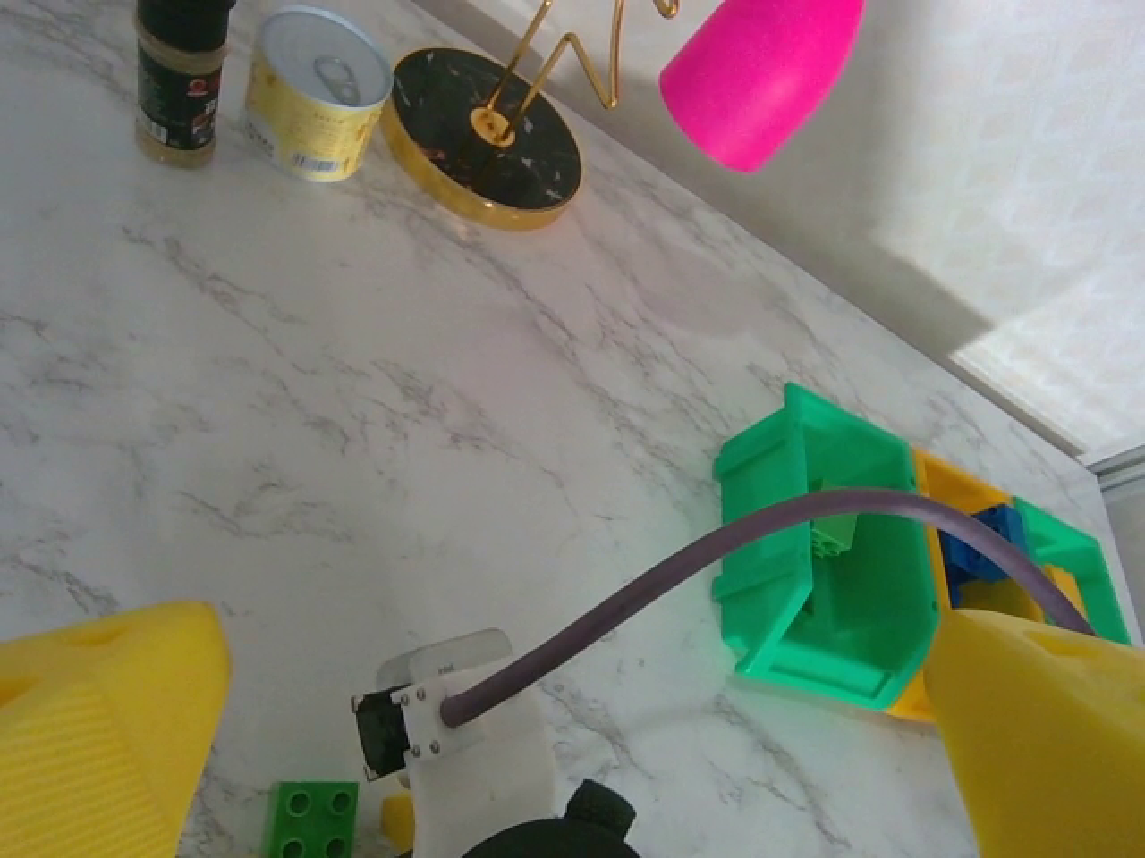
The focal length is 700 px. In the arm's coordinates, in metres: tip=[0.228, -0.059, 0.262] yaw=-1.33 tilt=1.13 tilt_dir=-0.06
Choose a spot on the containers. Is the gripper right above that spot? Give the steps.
Containers: at (773, 576)
Spot straight below the gripper: (249, 760)
Gap right in the image ≈ 0.252 m
Gap up in the image ≈ 0.106 m
Image right, in the arm's axes = (cos(yaw), sin(yaw)) = (cos(-1.33), sin(-1.33)) = (0.238, -0.971)
Image up, in the arm's axes = (-sin(yaw), cos(yaw)) = (0.971, 0.238)
Move = gap right × image right + gap up × image up = 0.252 × (0.238, -0.971) + 0.106 × (0.971, 0.238) = (0.163, -0.219) m
Target = tip + move = (0.228, -0.059) + (0.163, -0.219) = (0.391, -0.278) m
Length of the move = √(0.163² + (-0.219)²) = 0.273 m
Lined up (within 0.02 m)? 0.273 ≥ 0.02, so no
